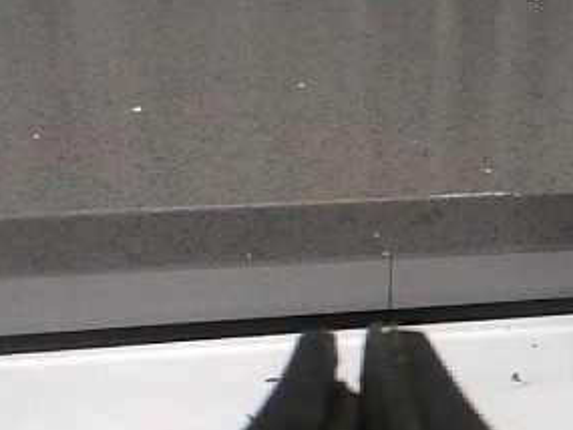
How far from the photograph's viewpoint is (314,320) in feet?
2.10

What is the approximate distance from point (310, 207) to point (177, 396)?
0.13 m

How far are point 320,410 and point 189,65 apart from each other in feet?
2.32

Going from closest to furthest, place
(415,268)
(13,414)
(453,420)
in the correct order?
1. (453,420)
2. (13,414)
3. (415,268)

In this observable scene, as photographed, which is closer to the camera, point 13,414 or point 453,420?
point 453,420

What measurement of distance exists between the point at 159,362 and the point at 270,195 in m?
0.12

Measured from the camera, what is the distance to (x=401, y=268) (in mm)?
620

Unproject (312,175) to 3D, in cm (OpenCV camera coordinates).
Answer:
(1.6, -2.5, 61.6)

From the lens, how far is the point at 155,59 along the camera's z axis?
2.637 ft

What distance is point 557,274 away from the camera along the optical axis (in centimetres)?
62.8

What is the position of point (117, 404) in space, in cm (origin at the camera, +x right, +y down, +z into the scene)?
(-9.5, 10.8, 57.9)

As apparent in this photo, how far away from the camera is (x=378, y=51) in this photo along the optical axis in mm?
816

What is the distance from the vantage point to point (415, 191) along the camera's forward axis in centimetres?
59.3

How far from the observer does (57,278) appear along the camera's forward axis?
604mm

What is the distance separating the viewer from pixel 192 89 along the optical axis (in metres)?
0.75

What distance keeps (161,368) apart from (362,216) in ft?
0.50

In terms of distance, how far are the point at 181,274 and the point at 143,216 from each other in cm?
4.8

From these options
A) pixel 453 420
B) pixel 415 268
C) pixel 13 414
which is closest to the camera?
pixel 453 420

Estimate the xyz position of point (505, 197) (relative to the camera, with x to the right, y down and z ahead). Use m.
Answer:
(0.132, -0.010, 0.587)

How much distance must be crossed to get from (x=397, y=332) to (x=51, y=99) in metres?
0.65

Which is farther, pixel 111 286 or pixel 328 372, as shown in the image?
pixel 111 286

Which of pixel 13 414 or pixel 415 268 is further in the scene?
pixel 415 268

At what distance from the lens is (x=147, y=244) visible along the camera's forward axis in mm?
593
